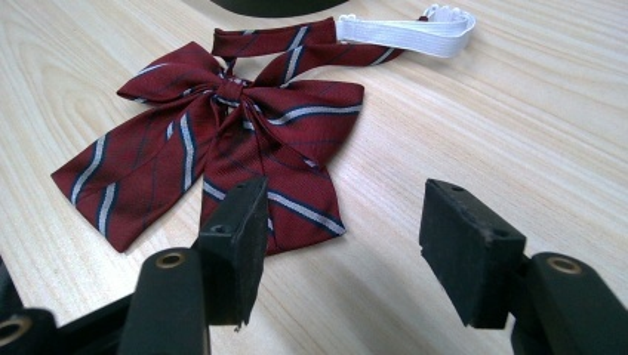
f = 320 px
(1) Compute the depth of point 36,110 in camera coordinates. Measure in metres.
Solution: 0.201
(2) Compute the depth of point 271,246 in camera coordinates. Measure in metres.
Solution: 0.136
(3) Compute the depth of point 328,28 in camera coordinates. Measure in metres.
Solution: 0.187
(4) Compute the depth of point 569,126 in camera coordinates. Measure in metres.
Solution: 0.149
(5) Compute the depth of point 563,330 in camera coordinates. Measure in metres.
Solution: 0.050
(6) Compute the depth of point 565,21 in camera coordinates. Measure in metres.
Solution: 0.182
